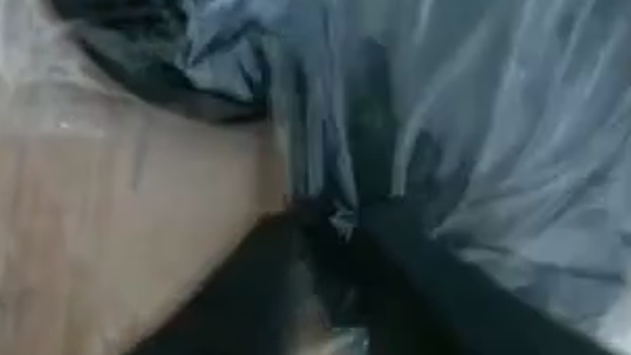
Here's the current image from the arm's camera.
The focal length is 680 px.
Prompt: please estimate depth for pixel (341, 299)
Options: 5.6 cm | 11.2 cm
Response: 11.2 cm

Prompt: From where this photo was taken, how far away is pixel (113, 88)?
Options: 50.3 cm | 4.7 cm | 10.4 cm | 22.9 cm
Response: 10.4 cm

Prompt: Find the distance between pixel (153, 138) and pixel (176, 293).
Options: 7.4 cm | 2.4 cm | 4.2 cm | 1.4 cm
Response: 2.4 cm

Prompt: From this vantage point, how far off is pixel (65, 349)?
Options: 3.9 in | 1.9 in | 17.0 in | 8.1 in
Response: 3.9 in

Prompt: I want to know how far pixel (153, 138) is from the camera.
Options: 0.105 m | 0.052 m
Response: 0.105 m

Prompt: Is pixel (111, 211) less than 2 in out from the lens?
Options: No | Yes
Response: No

